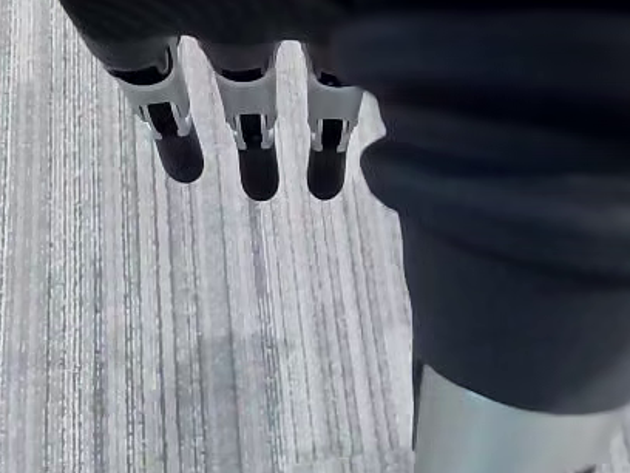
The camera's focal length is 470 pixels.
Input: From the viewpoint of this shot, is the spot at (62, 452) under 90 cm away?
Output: yes
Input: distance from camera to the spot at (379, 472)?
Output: about 39.2 cm
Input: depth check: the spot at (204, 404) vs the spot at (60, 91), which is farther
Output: the spot at (60, 91)
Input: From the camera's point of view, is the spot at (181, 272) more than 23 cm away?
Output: yes
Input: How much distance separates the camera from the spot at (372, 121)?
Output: about 49.2 cm
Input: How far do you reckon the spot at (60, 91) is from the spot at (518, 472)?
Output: about 49.1 cm
